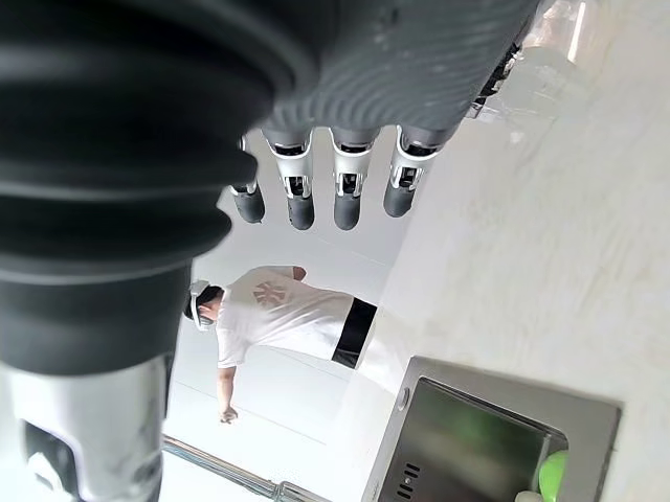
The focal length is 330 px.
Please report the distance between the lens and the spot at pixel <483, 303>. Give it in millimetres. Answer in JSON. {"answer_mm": 366}
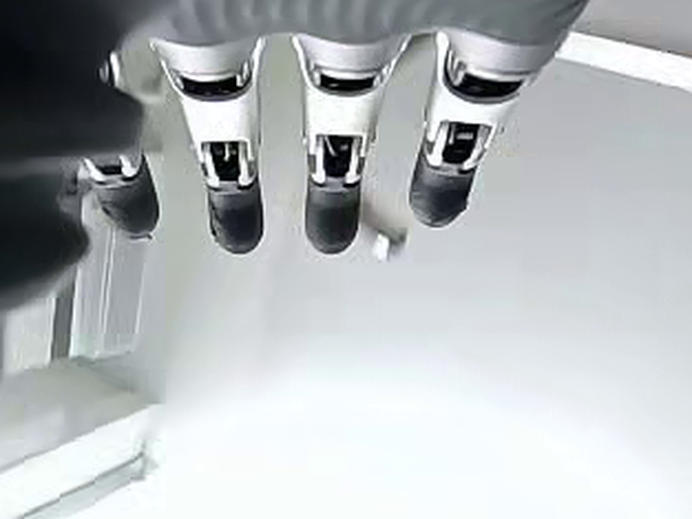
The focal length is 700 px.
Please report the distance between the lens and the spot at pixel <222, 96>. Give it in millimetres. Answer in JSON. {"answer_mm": 156}
